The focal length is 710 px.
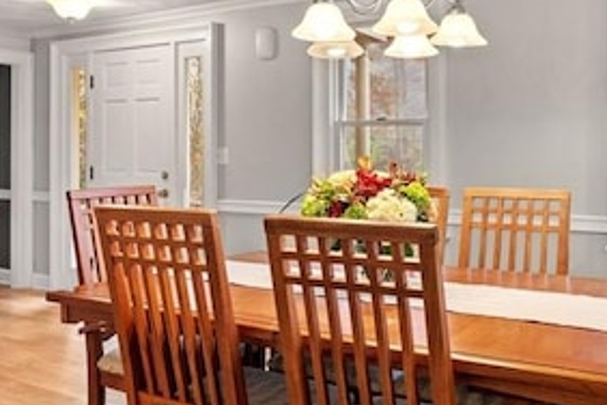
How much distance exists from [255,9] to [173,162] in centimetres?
136

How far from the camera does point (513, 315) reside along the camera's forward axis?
82.6 inches

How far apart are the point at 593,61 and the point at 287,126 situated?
6.87 ft

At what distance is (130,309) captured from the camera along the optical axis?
7.07ft

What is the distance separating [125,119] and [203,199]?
3.25ft

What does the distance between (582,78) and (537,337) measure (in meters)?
2.30

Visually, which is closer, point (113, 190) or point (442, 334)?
point (442, 334)

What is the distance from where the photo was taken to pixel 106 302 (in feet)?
7.89

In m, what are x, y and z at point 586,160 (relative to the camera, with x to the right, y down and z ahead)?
(1.55, -0.23, 3.75)

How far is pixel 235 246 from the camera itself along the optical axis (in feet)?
17.4

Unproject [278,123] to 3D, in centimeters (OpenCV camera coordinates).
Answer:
(-16, -55, 497)

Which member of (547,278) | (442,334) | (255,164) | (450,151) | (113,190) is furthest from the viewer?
(255,164)

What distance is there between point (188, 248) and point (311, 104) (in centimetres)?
296

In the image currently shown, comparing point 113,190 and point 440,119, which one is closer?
point 113,190

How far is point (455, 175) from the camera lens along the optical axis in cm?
422

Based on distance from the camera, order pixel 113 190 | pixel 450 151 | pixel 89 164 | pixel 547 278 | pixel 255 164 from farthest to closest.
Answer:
1. pixel 89 164
2. pixel 255 164
3. pixel 450 151
4. pixel 113 190
5. pixel 547 278

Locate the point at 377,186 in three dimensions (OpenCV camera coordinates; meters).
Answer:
(0.26, -0.06, 2.40)

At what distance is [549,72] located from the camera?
12.5 ft

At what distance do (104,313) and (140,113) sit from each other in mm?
3568

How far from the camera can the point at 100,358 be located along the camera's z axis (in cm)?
292

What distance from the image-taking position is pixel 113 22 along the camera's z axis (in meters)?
5.85

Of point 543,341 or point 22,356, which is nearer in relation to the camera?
point 543,341

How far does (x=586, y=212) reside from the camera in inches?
148
